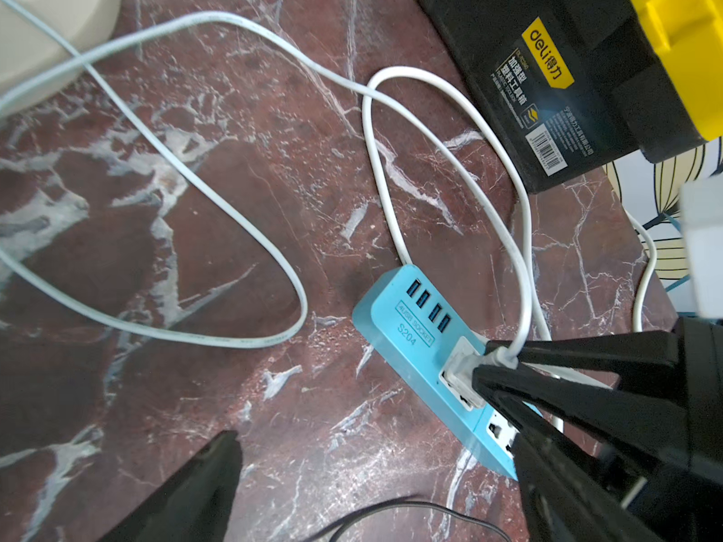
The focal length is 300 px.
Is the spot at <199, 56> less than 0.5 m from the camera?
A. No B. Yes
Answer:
B
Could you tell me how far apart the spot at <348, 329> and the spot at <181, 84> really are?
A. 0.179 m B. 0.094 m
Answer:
A
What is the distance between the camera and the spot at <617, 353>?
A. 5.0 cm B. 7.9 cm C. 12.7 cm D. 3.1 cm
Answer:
C
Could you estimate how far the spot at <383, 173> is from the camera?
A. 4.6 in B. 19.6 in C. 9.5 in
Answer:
C
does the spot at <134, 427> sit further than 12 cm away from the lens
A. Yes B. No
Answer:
A
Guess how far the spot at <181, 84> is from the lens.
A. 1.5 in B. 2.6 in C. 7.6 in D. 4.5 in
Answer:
C
